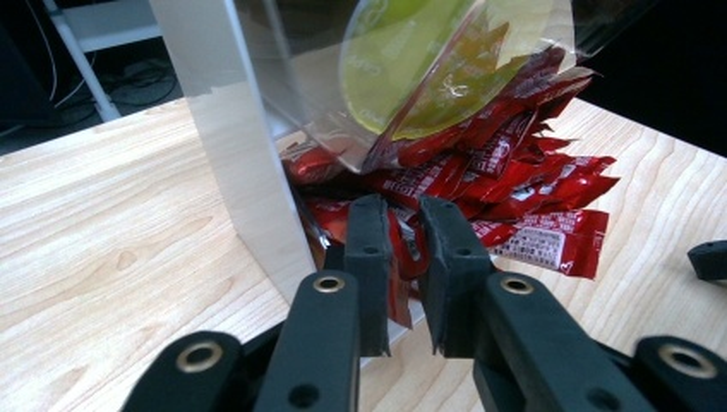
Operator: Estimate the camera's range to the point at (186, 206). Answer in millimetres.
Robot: 271 mm.
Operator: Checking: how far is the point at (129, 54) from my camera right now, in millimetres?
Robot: 1862 mm.
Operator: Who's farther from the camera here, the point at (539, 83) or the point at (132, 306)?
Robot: The point at (132, 306).
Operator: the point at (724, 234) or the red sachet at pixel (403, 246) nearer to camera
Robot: The red sachet at pixel (403, 246).
